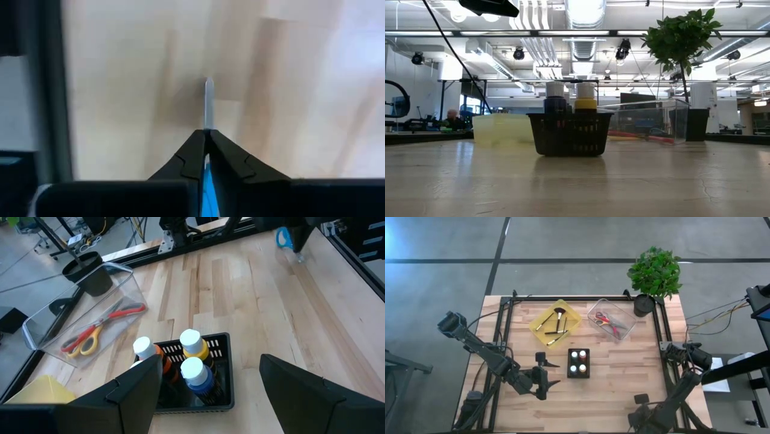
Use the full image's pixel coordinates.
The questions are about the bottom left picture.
How far in the gripper's pointing direction does the small paint bottles at (191,343) lie beyond the fingertips? (in cm)
12.1 cm

Horizontal alignment with the small paint bottles at (191,343) requires moving which way, left or right?
Left

